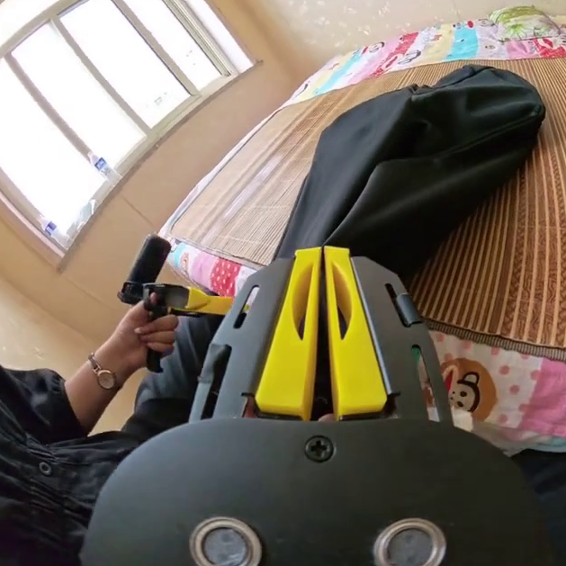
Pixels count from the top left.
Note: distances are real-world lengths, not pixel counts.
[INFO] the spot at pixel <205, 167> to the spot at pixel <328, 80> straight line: 93.5 centimetres.
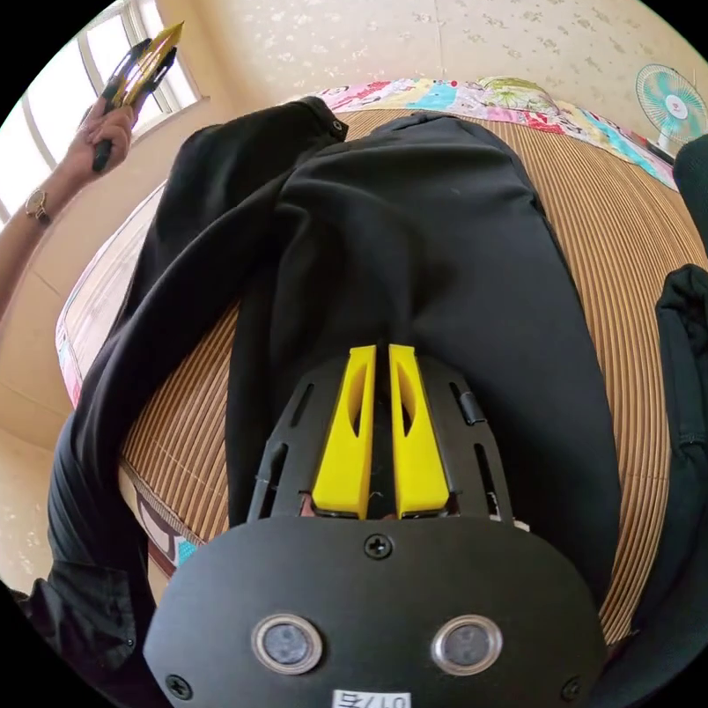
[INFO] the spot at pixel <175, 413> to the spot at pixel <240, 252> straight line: 14.4 centimetres.
